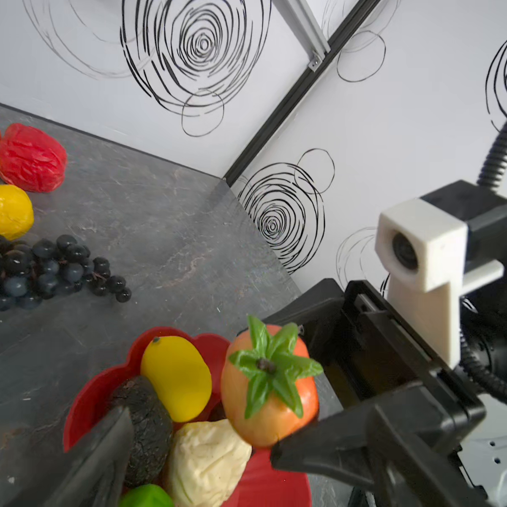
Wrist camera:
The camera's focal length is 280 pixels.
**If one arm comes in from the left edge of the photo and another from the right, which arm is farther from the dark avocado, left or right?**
right

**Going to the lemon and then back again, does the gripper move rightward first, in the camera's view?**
no

